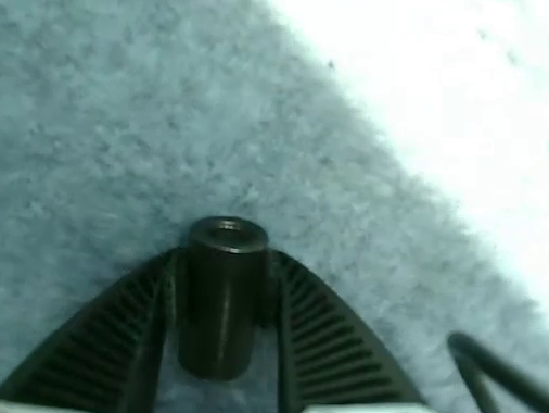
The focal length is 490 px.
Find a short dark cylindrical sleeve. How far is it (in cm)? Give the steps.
Position in the image: (221, 304)
Edges: (211, 380), (229, 219)
Size in the image = sqrt((229 - 211)**2 + (380 - 219)**2) = 162 px
Actual size ~ 3.6 cm
Distance from the camera = focal length * actual size / size in the image = 490 * 3.6 / 162 = 10.9 cm
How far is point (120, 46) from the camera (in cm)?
9.8
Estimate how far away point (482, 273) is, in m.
0.11
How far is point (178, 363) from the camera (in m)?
0.12
